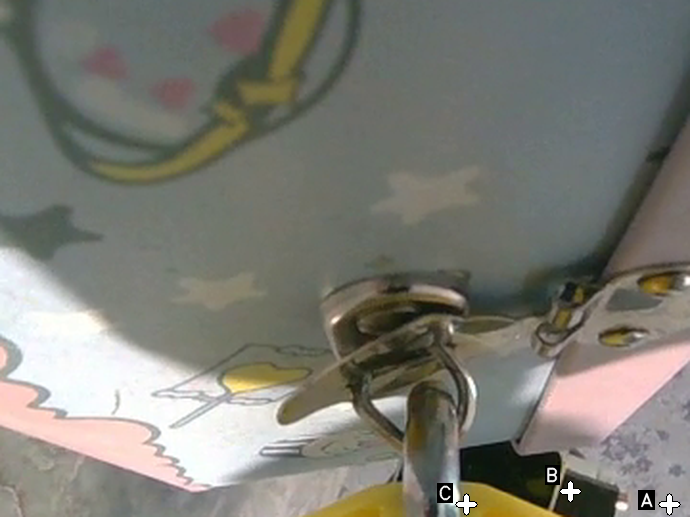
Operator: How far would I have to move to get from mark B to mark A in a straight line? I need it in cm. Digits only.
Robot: 54.2
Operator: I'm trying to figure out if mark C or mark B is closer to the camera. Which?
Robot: mark C
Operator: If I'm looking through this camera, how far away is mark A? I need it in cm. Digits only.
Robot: 65.6
